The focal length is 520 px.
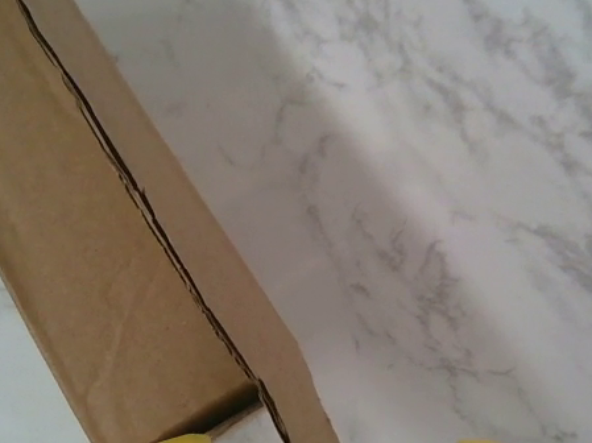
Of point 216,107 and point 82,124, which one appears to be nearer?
point 82,124

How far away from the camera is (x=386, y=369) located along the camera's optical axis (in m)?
0.299

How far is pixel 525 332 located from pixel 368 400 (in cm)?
11.2

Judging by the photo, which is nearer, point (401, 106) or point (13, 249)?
point (13, 249)

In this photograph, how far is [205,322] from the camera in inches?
5.48

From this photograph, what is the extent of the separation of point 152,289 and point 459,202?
256mm

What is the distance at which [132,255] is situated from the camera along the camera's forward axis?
5.69 inches

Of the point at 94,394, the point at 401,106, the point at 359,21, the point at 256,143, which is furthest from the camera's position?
the point at 359,21

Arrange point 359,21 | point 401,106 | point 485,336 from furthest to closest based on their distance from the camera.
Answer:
point 359,21, point 401,106, point 485,336

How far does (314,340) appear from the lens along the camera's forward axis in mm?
301

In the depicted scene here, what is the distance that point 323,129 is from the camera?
357mm

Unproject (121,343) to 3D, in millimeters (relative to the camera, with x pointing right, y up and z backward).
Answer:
(-45, -32, -135)

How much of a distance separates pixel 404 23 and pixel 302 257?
0.675 feet

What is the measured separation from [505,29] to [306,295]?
272 mm

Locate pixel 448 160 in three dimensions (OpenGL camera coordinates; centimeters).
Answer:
(10.7, 4.3, -35.9)

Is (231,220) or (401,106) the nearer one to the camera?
(231,220)

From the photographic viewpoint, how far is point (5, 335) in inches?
11.20

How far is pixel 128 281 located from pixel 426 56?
0.319m

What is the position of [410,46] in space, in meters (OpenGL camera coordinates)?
(0.086, 0.130, -0.392)

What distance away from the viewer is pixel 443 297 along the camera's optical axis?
1.051 feet

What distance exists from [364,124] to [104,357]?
268 millimetres

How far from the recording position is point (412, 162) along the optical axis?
13.97 inches

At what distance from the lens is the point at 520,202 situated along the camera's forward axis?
0.353 m
